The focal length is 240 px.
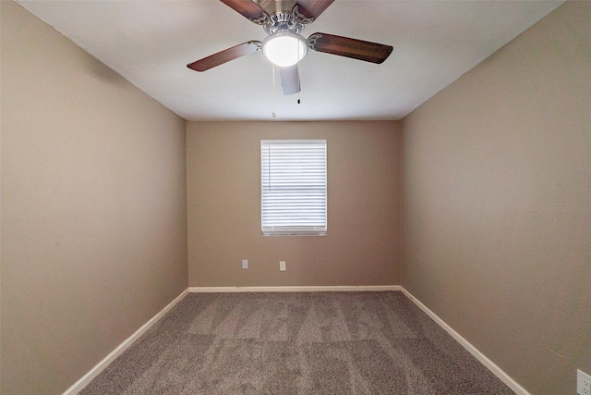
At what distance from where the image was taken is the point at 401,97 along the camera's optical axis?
240 centimetres

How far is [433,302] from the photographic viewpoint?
2385mm

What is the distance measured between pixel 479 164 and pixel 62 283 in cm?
294

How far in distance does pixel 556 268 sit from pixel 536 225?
25 centimetres

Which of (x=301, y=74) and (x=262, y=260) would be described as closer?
(x=301, y=74)

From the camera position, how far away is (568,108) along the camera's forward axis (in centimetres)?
123

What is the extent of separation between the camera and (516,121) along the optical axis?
1504 mm

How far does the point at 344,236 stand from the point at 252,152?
1.65 meters

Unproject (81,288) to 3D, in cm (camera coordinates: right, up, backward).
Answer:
(-142, -60, -158)

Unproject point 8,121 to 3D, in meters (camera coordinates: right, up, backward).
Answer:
(-1.44, 0.38, -1.19)

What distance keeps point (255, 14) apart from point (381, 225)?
273 centimetres

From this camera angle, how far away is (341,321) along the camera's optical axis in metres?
2.35

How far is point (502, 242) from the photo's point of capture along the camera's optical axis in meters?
1.60

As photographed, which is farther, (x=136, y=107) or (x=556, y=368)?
(x=136, y=107)

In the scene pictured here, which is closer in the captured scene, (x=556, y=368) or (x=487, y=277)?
(x=556, y=368)

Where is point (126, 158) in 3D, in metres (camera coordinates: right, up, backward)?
(-1.43, 0.33, -2.01)

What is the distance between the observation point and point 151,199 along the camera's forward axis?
7.77 ft

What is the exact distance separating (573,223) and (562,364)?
0.76 meters

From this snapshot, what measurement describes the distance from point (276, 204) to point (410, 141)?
1837 mm

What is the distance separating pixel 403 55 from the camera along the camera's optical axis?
1.69m

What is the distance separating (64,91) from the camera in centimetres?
148

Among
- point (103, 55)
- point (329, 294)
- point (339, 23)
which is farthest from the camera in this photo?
point (329, 294)

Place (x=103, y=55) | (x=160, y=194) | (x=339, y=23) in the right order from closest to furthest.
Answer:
(x=339, y=23)
(x=103, y=55)
(x=160, y=194)
